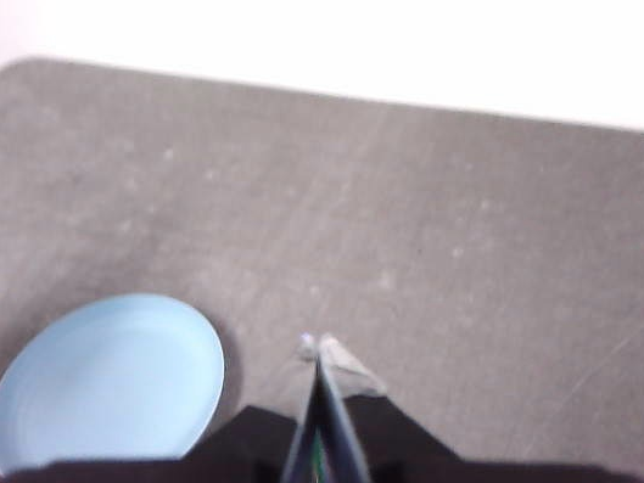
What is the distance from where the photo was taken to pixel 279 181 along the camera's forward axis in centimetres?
68.7

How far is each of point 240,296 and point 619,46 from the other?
0.529 metres

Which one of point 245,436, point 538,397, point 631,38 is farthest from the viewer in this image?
point 631,38

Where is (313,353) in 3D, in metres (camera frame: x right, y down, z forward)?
(-0.002, 0.029, 0.143)

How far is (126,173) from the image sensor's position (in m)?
0.718

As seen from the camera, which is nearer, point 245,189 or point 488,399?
point 488,399

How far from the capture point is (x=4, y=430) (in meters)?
0.450

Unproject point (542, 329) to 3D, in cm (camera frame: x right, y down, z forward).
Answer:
(20.4, 8.1, 51.1)

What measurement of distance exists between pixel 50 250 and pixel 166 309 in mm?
195

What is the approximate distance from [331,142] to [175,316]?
1.096 ft

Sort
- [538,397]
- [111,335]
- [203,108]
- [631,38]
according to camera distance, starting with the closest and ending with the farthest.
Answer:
[538,397] → [111,335] → [631,38] → [203,108]

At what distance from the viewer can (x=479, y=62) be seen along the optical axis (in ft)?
2.370

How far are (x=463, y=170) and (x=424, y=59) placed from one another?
0.175 m

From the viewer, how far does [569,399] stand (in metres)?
0.461

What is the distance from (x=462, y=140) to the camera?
723 mm

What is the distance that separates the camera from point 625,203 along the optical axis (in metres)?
0.620

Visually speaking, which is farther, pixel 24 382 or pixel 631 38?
pixel 631 38

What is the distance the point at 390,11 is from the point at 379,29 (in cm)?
2.8

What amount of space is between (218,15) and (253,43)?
6.2 cm

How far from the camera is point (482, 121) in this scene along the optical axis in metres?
0.751

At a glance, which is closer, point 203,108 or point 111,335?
point 111,335

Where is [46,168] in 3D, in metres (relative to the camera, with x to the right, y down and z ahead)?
(-0.367, -0.097, 0.735)

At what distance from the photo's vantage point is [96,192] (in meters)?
0.693
